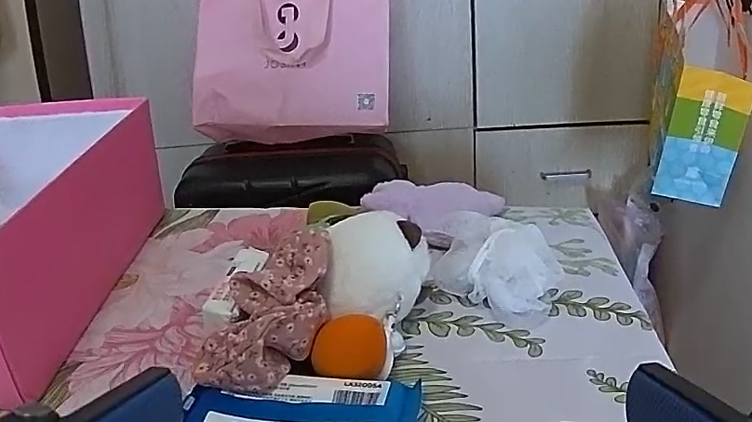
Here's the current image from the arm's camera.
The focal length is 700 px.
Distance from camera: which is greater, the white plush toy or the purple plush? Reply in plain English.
In this photo, of the white plush toy and the purple plush, the more distant one is the purple plush.
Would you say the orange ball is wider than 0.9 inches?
yes
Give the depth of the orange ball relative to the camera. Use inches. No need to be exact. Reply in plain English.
The distance from the camera to the orange ball is 14 inches.
